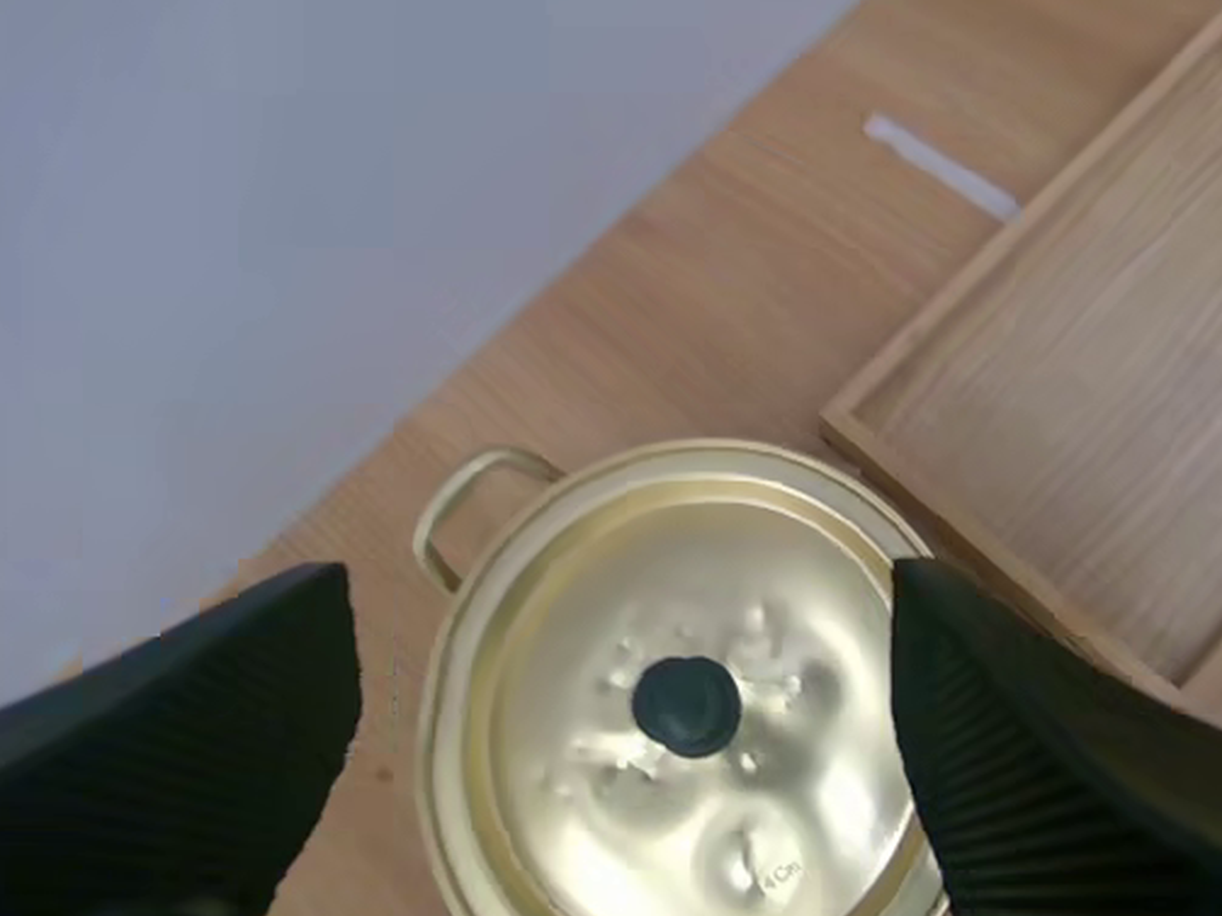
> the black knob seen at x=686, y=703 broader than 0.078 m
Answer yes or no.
No.
